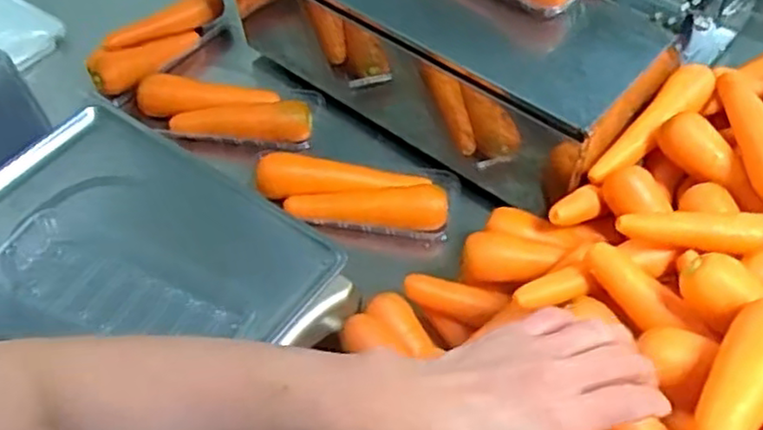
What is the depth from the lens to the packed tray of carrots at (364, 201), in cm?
74.2
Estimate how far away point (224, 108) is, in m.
0.785
